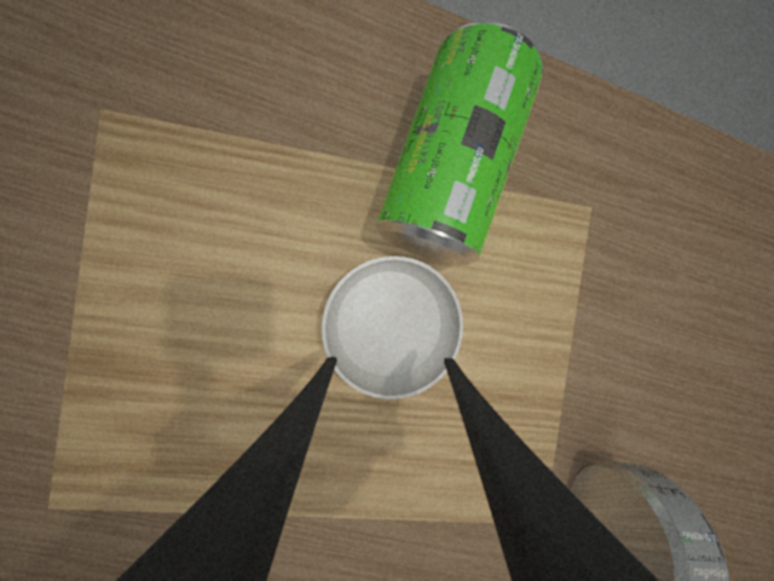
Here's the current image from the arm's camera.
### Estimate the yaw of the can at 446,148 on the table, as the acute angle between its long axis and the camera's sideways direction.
70°.

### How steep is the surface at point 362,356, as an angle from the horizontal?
0°.

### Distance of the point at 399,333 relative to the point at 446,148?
0.123m.

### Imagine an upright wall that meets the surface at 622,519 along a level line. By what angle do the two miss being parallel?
0°.

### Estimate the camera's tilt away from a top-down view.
8°.

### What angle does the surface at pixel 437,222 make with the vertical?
81°.

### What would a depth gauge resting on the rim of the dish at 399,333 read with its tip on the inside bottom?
0.020m.

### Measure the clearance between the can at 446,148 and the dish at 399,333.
0.006m.

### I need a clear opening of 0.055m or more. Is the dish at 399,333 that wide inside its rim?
Yes.

